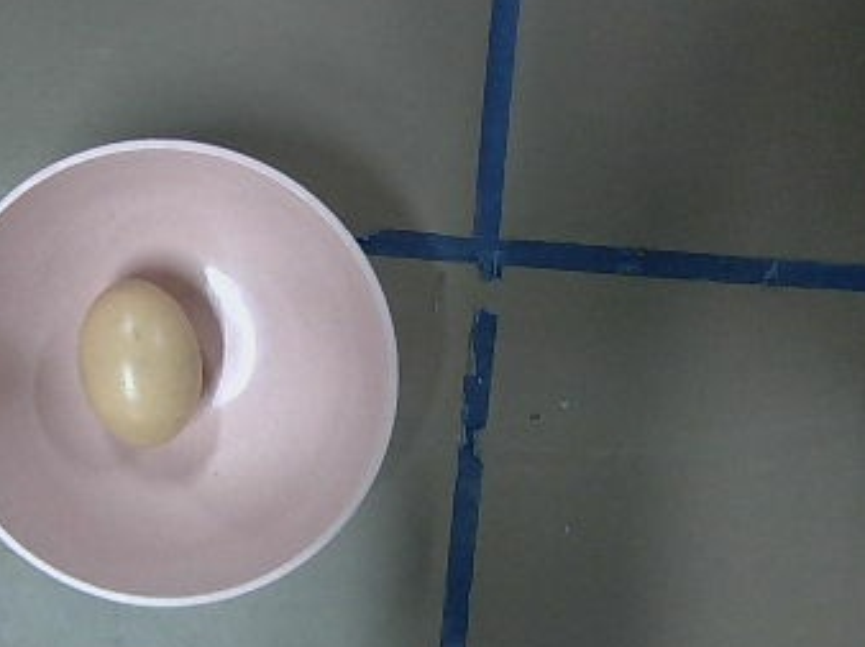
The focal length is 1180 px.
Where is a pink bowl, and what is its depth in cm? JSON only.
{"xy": [203, 517], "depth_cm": 42.4}
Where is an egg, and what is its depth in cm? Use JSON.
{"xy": [142, 346], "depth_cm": 40.2}
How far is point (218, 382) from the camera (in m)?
0.437
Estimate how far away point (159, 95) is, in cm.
43.0
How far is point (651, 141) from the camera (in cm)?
42.9
